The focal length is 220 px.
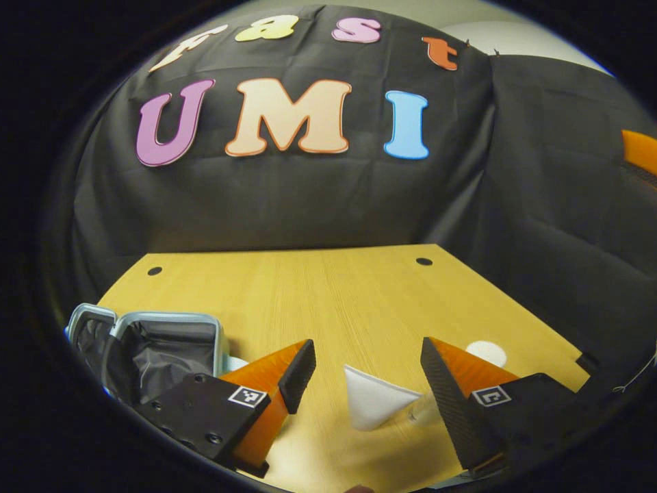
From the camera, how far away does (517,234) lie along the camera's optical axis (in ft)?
2.128

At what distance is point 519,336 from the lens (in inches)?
11.35

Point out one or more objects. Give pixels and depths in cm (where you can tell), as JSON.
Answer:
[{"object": "suitcase", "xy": [157, 346]}, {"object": "wooden table", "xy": [315, 287], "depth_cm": 51.3}]

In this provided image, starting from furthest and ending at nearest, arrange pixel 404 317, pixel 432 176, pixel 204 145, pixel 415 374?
pixel 432 176
pixel 204 145
pixel 404 317
pixel 415 374

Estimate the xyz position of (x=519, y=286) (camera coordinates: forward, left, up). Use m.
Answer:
(0.650, -0.798, -0.196)

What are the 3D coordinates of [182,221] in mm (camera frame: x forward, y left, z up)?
(647, 525, 99)

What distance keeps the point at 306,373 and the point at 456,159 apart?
2.880ft

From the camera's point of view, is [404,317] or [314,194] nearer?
[404,317]

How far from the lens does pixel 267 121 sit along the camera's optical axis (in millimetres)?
538

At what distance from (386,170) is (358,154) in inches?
4.45

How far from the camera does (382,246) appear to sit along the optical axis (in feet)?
2.692

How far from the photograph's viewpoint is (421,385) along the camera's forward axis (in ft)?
0.792

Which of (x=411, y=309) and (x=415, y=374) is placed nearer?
(x=415, y=374)

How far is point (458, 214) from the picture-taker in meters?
0.730

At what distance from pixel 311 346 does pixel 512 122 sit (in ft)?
3.594

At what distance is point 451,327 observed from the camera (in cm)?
35.6

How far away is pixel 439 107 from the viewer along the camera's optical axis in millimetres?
594

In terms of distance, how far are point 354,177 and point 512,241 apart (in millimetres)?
716
